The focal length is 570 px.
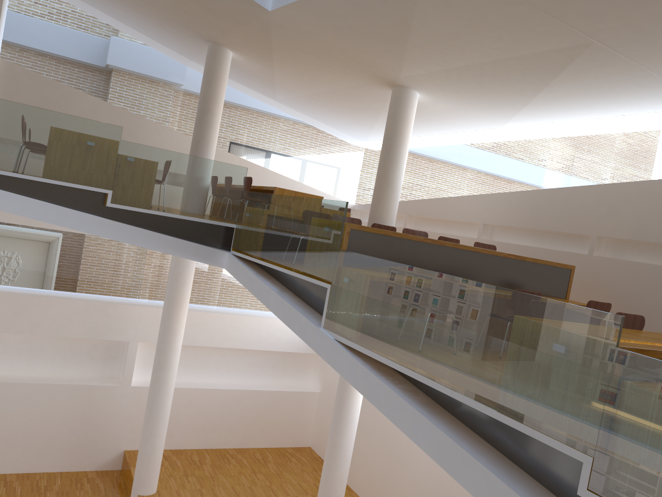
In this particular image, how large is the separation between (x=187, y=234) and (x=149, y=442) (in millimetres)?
4535

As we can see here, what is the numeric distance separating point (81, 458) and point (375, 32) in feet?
32.0

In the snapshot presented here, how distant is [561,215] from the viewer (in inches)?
319

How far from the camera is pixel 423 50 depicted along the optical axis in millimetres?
7099

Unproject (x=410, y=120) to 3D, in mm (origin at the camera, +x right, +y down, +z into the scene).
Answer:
(1229, -1981, 8895)

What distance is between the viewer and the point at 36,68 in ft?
34.3

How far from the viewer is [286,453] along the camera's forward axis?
42.6 ft

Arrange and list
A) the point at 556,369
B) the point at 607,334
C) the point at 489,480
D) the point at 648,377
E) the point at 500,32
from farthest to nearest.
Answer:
the point at 500,32
the point at 489,480
the point at 556,369
the point at 607,334
the point at 648,377

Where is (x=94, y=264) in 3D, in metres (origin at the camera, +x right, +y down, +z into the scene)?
(-4.65, 0.31, 11.26)

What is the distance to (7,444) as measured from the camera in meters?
10.7

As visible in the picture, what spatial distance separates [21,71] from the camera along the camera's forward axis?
10133 millimetres

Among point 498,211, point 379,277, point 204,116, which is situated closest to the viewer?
point 379,277

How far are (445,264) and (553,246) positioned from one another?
126 inches

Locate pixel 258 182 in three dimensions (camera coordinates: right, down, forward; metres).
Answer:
(-1.55, -1.43, 12.33)

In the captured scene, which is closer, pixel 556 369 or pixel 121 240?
pixel 556 369

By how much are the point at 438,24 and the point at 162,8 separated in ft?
16.5

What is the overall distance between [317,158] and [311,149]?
9.3 inches

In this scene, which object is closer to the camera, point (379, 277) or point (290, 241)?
point (379, 277)

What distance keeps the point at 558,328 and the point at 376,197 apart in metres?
5.81

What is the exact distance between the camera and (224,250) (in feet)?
25.2

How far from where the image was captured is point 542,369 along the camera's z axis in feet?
11.1

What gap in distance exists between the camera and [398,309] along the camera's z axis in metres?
4.55
